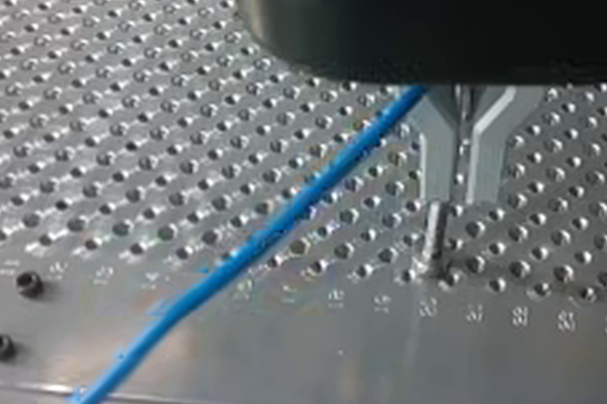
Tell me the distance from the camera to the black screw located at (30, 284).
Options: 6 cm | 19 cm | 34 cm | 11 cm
34 cm
